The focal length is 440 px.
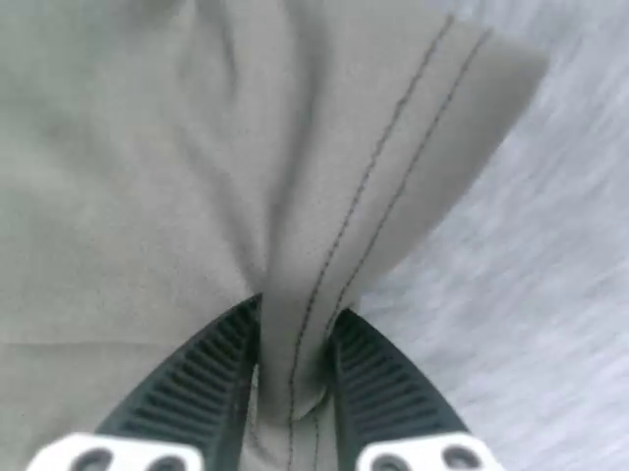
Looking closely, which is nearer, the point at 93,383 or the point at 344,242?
the point at 344,242

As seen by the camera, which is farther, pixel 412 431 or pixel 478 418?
pixel 478 418

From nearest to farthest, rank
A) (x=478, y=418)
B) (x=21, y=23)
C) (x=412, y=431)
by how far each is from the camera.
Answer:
1. (x=412, y=431)
2. (x=21, y=23)
3. (x=478, y=418)

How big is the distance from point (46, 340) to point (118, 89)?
0.08 metres

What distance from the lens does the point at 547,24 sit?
0.13 meters

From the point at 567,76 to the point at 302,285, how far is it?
0.10 meters

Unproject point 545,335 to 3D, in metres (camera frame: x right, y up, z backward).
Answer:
(0.083, -0.038, -0.168)

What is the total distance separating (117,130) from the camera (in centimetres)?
12.8

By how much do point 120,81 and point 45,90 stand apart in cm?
2.1

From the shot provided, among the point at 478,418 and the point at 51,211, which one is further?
the point at 478,418

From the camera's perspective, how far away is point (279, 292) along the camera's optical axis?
128mm

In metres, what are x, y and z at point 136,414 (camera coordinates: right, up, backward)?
(-0.035, -0.033, -0.082)

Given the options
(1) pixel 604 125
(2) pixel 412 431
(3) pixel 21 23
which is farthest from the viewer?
(1) pixel 604 125

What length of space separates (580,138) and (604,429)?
12.4cm

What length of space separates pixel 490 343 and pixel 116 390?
0.440 ft

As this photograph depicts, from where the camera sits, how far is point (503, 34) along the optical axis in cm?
13.0

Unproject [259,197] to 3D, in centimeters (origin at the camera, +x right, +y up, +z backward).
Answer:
(-1.9, 1.1, -13.2)

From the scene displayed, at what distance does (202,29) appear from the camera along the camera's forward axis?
0.12 metres

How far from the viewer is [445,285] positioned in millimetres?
158

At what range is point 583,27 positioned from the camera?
13.4cm

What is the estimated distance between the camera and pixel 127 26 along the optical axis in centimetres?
12.0

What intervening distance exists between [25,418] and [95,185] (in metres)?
0.09

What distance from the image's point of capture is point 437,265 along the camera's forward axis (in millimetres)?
155
